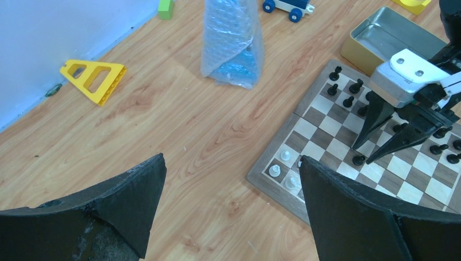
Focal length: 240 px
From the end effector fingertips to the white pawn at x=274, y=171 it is 237mm.
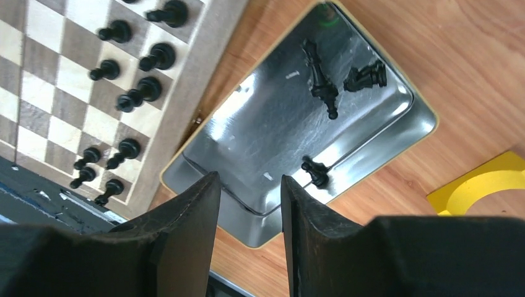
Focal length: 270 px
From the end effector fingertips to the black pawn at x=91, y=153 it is 181mm.
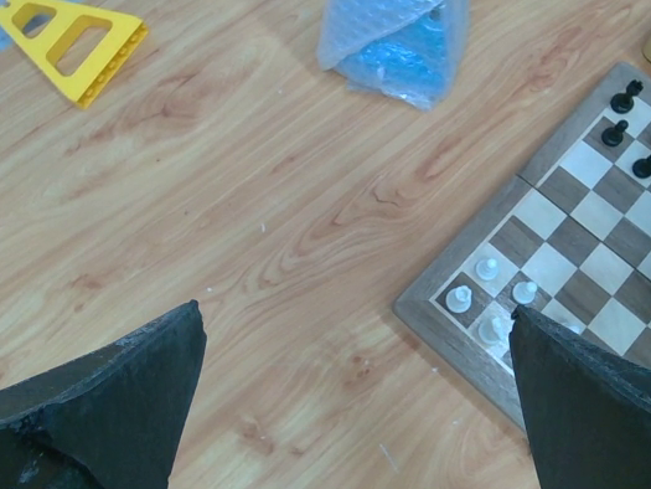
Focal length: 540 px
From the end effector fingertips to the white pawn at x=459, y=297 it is 243mm.
